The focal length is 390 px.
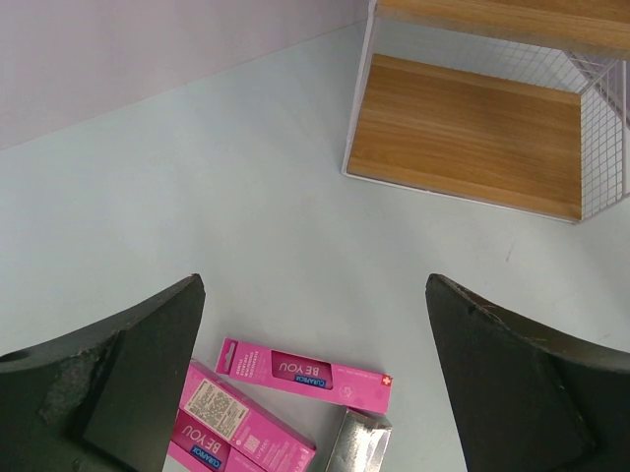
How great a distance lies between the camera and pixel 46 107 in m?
0.455

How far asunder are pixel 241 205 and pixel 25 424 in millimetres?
413

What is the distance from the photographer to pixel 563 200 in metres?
0.466

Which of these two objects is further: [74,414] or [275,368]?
[275,368]

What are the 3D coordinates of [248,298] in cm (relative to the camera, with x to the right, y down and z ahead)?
(-7.8, 6.7, 43.1)

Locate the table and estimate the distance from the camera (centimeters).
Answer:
(197, 167), 47.9 centimeters

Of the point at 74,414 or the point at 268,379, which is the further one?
the point at 268,379

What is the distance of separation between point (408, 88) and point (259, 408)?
16.97 inches

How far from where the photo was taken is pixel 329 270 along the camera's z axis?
444 mm

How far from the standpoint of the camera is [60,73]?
0.424 meters

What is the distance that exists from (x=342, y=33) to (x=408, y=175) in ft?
0.800

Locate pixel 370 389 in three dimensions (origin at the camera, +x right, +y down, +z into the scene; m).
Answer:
(0.051, 0.148, 0.376)

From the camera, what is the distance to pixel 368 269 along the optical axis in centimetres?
44.5

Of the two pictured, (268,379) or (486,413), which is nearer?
(486,413)

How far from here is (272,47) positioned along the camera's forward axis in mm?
531

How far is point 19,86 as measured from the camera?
0.417 m

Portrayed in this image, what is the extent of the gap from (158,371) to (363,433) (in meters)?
0.296

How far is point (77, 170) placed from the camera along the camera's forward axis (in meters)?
0.473
